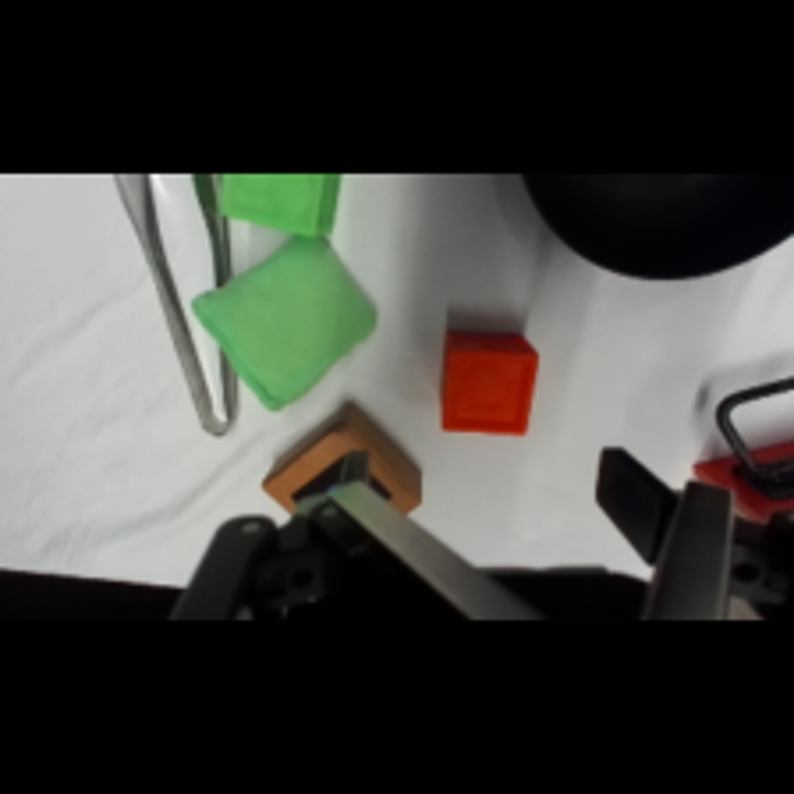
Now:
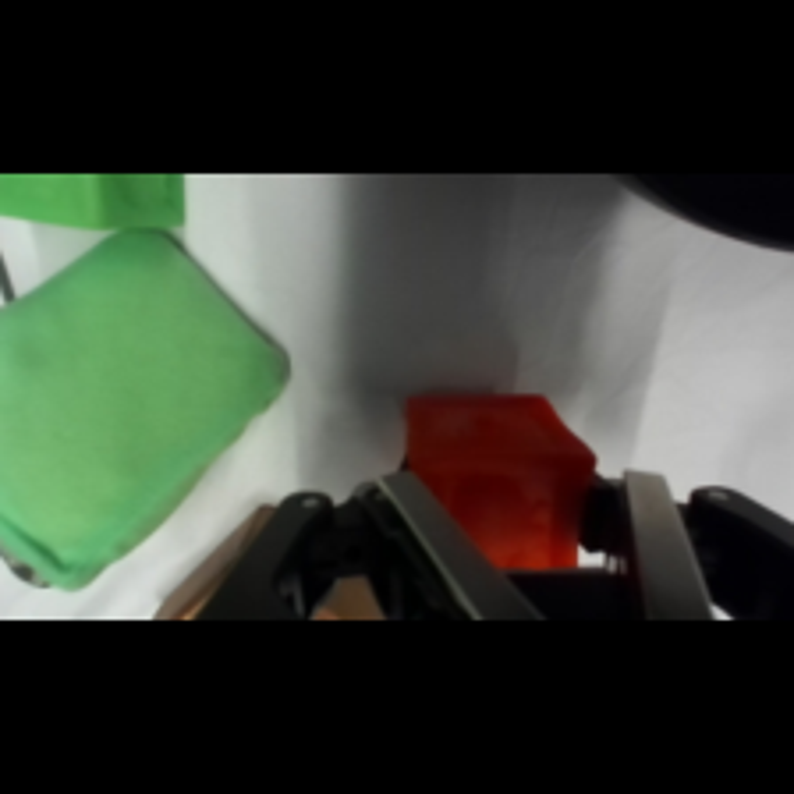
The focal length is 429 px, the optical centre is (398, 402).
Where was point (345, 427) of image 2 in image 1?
[404, 357]
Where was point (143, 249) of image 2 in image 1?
[313, 245]
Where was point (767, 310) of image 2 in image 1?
[661, 309]
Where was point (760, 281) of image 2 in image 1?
[657, 292]
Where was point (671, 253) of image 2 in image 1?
[604, 271]
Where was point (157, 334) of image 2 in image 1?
[317, 290]
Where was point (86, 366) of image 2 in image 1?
[285, 302]
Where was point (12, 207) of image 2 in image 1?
[276, 224]
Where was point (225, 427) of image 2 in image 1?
[346, 343]
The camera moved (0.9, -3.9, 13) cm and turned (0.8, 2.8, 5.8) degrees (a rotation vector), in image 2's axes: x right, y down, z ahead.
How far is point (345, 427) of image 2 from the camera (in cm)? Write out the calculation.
Same point in image 1: (404, 357)
Lens distortion: small
Without the rotation = (404, 357) rotated by (-0.8, -2.8, -5.8) degrees = (379, 364)
Disparity in y = 364 - 427 = -63 px
Pixels from centre = 364 - 402 = -38 px
Depth = (focal length * move down - pixels from centre * move ahead) / disparity = (429 * (-3.9) - (-38) * 13) / (-63) = (-1673.1 - (-494)) / (-63) = -1179.1 / (-63) = 18.7 cm
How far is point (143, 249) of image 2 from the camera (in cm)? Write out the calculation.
Same point in image 1: (313, 245)
Lens distortion: small
Without the rotation = (313, 245) rotated by (-0.8, -2.8, -5.8) degrees = (276, 260)
Disparity in x = 276 - 143 = 133 px
Pixels from centre = 276 - 398 = -122 px
Depth = (focal length * move right - pixels from centre * move ahead) / disparity = (429 * 0.9 - (-122) * 13) / 133 = (386.1 - (-1586)) / 133 = 1972.1 / 133 = 14.8 cm
